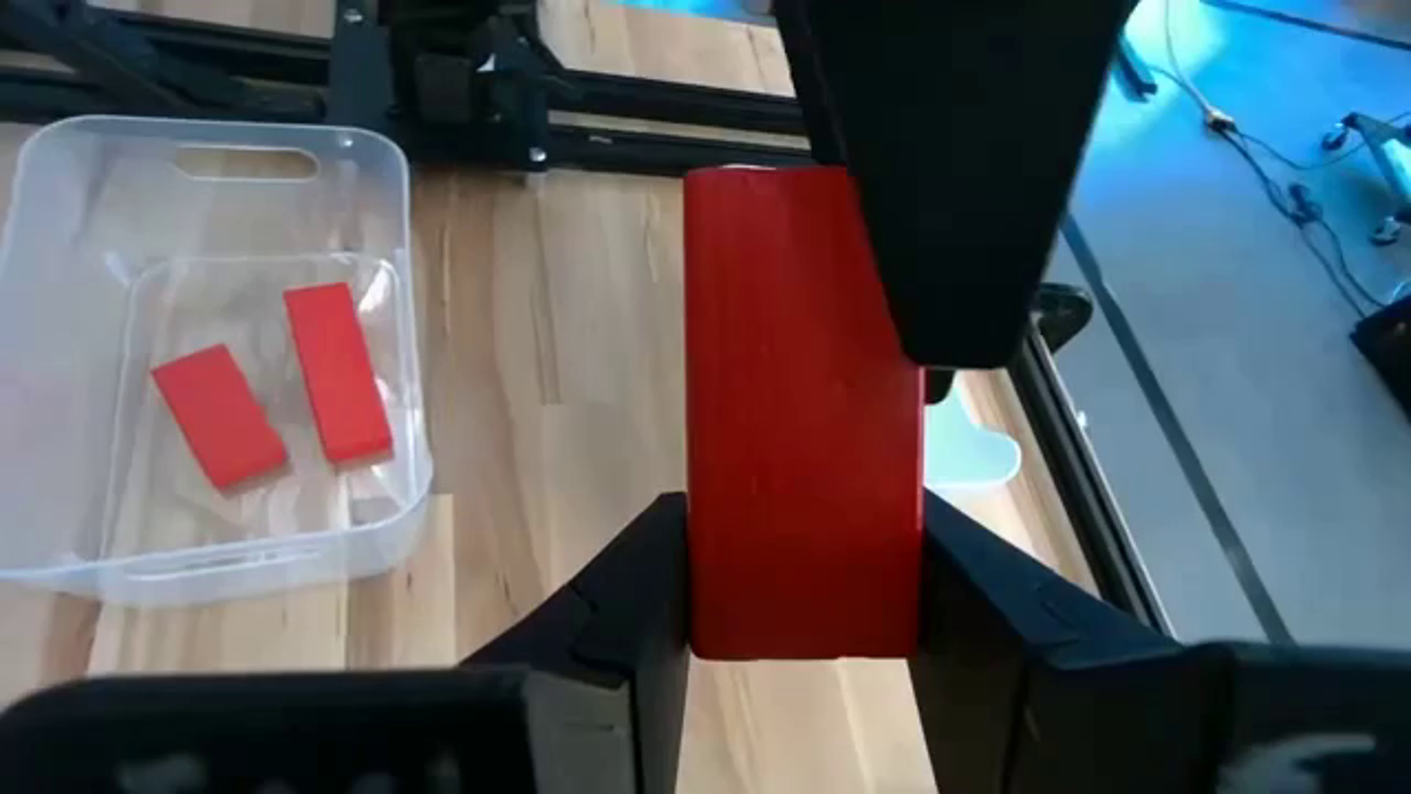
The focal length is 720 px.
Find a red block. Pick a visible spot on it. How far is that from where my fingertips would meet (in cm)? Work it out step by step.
Where the fingertips would meet: pixel (789, 521), depth ≈ 10.9 cm
Red block: pixel (801, 373), depth ≈ 8.9 cm
Ahead = object depth − fingertip depth = 8.9 − 10.9 = -2.0 cm
Right of the fingertips ≈ -0.1 cm
Down from the fingertips ≈ -2.2 cm
Distance = √(ahead² + right² + down²) = √((-2.0)² + (-0.1)² + (-2.2)²) = 3.0 cm
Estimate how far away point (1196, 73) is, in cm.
306.4
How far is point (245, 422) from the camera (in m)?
0.319
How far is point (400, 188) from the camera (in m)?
0.333
